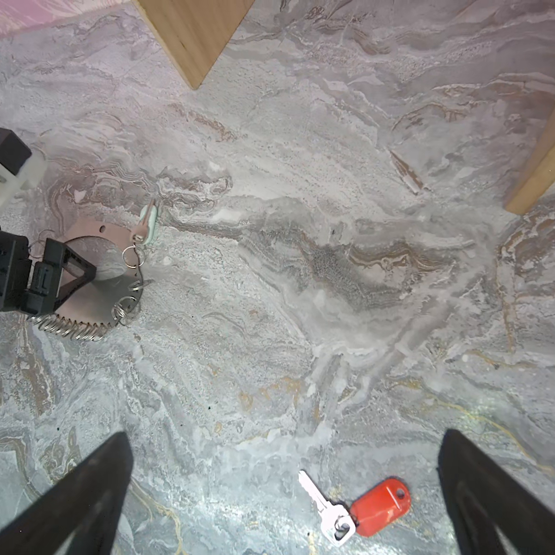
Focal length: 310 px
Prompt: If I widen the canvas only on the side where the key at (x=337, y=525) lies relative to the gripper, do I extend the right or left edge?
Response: right

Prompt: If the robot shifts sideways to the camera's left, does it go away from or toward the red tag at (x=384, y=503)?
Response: away from

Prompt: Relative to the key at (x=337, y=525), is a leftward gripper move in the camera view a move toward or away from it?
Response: away from

